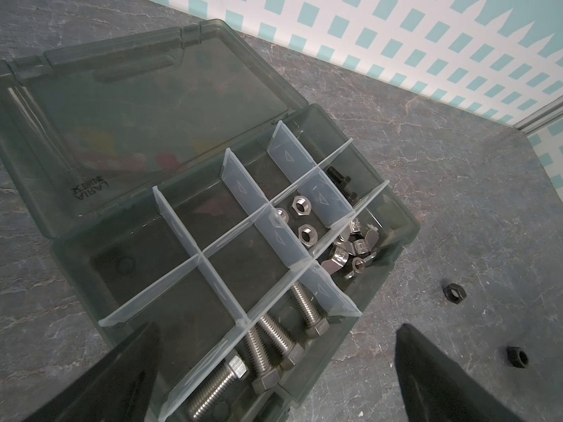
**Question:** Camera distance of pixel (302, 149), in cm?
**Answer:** around 26 centimetres

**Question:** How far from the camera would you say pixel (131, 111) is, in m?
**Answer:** around 0.26 metres

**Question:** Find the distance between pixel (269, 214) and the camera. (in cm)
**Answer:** around 22 centimetres

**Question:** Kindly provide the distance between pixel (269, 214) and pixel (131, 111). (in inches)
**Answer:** around 8 inches

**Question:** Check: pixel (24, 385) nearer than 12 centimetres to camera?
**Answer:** no

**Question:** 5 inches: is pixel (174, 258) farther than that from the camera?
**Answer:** yes

